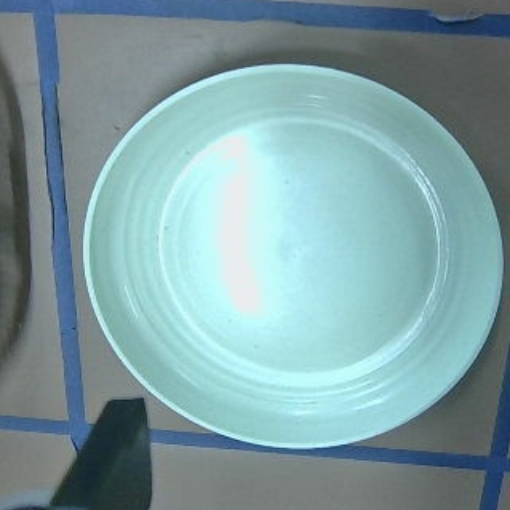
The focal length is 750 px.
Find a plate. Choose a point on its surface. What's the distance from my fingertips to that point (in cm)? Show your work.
Where the fingertips would meet: pixel (371, 414), depth ≈ 15.9 cm
Plate: pixel (293, 250), depth ≈ 36.6 cm
Ahead = object depth - fingertip depth = 36.6 - 15.9 = 20.7 cm
Right of the fingertips ≈ -2.3 cm
Down from the fingertips ≈ -3.0 cm
Total distance = √(ahead² + right² + down²) = √(20.7² + (-2.3)² + (-3.0)²) = 21.0 cm
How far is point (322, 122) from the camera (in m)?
0.338
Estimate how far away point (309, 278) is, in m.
0.371
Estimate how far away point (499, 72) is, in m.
0.334
